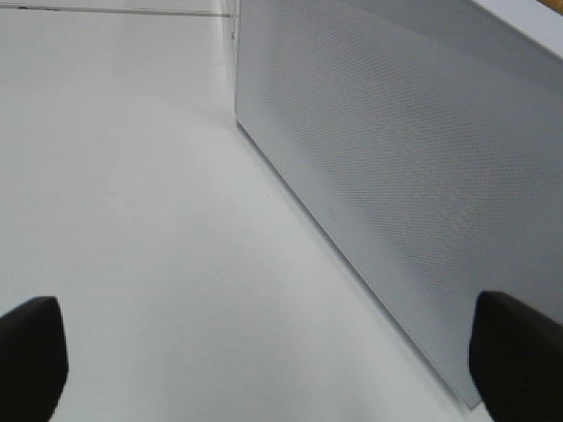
Find the real distance, not the image one, between point x=520, y=246 and the microwave door at x=408, y=170. Use millimeters.
Answer: 83 mm
Please tell me the depth of the microwave door at x=408, y=170 as seen from the camera. Use millimeters.
Answer: 326 mm
Checking: how far is point x=520, y=246 from my camera right now in millimeters?
Answer: 271 mm
If you measured straight from point x=241, y=226 to point x=457, y=42 with a ruler, what would you get in millimeters?
Answer: 258 mm
I need to know: is point x=457, y=42 nearer the camera than point x=9, y=339 is?
Answer: no
What is the depth value of point x=512, y=378 in millimeters?
Answer: 106 mm
Is point x=525, y=284 out past 500 mm from the camera?
Answer: no
Which one is closer to the lens, point x=241, y=226 or point x=426, y=94, in this image?
Answer: point x=426, y=94
